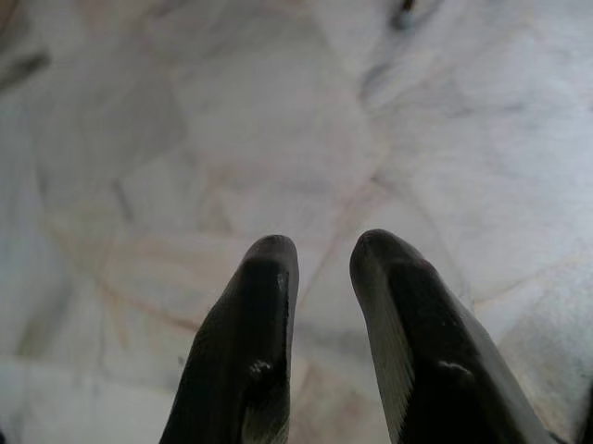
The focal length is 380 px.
In terms of depth, which comes first from the camera: the spot at (410, 252) or the spot at (205, 117)? Format: JSON
Answer:
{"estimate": "spot at (410, 252)"}
distance from camera to the spot at (102, 240)? Answer in mm. Format: JSON
Answer:
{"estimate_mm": 840}
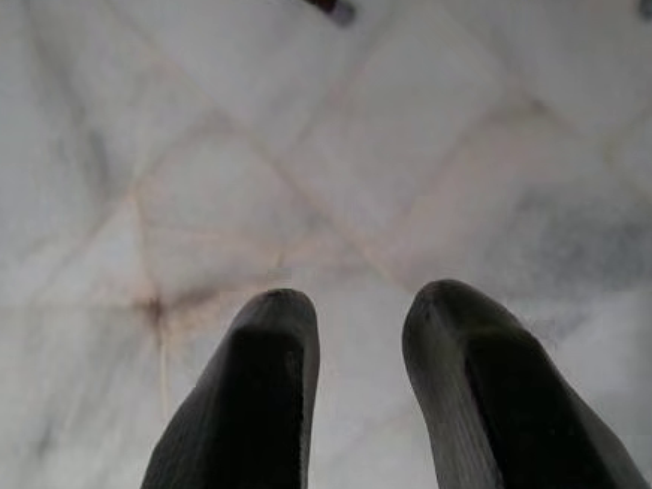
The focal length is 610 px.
In terms of depth, which comes first from the camera: the spot at (63, 48) or the spot at (341, 476)? Format: JSON
Answer:
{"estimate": "spot at (341, 476)"}
distance from camera to the spot at (130, 380)? Answer in mm. Format: JSON
Answer:
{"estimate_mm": 734}
